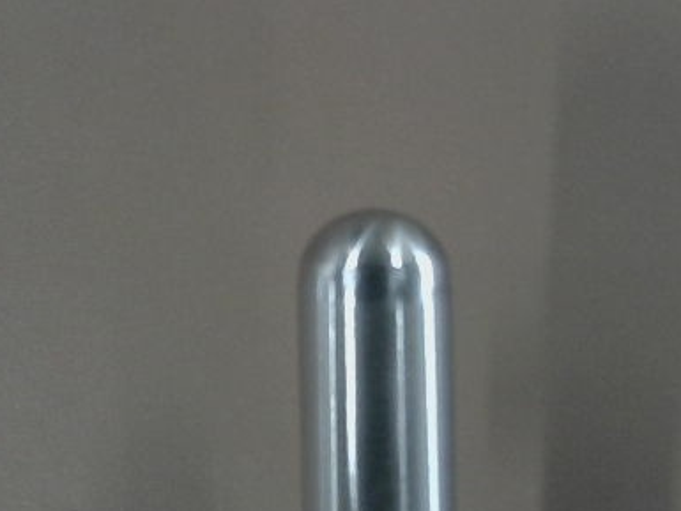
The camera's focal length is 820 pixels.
Less than 10 cm between the lens and pixel [98, 225]?

no

Please report the distance between the lens and pixel [145, 160]. Roughly is fine.

21 cm

From the camera, how far is pixel [386, 384]? Roughly is fine.

14 cm

distance camera pixel [490, 453]
Roughly is fine.

21 cm

